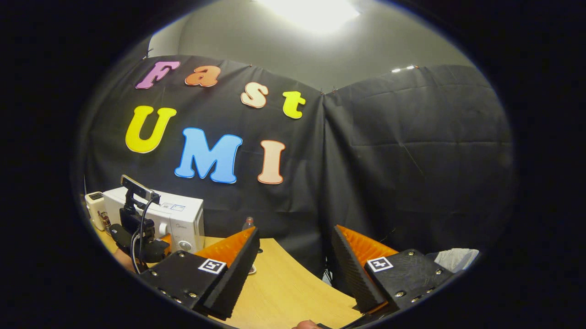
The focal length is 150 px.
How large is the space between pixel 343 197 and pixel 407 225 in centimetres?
43.9

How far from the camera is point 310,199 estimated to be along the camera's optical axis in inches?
36.48

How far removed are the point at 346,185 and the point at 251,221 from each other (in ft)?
1.934

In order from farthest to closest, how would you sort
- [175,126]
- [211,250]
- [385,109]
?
[385,109], [175,126], [211,250]

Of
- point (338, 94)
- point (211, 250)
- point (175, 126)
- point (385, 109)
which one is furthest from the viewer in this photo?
point (338, 94)

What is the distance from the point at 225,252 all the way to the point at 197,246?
41.4cm

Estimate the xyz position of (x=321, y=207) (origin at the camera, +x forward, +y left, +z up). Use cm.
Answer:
(90.8, -17.1, -29.7)

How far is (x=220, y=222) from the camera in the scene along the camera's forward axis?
67.3 centimetres

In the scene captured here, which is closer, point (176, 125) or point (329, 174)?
point (176, 125)

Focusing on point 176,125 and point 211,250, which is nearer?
point 211,250

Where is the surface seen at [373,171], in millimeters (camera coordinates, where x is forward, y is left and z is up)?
(741, -441, -24)

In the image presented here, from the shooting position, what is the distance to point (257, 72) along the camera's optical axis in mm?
874

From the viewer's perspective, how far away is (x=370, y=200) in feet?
2.454

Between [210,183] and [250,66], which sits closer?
[210,183]

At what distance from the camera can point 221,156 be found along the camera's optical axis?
725mm

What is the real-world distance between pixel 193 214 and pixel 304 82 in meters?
1.380

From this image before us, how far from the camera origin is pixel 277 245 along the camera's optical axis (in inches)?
26.64

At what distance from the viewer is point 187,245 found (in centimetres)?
29.8

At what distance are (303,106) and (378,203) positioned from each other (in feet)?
3.051

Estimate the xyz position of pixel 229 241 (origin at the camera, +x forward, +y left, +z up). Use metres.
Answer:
(0.108, 0.060, -0.077)

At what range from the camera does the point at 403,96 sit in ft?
2.022

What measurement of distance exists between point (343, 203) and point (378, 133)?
1.700 feet

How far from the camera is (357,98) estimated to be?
885 mm
